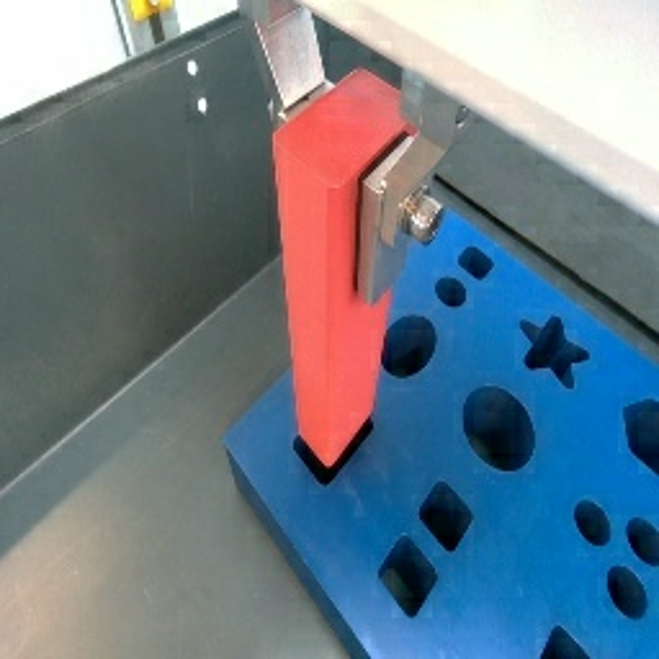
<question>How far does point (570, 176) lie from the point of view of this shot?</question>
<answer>0.360 metres.</answer>
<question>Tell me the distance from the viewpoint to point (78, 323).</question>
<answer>0.267 metres.</answer>
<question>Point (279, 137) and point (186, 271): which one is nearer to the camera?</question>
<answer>Point (279, 137).</answer>
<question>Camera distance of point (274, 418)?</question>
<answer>0.239 metres.</answer>
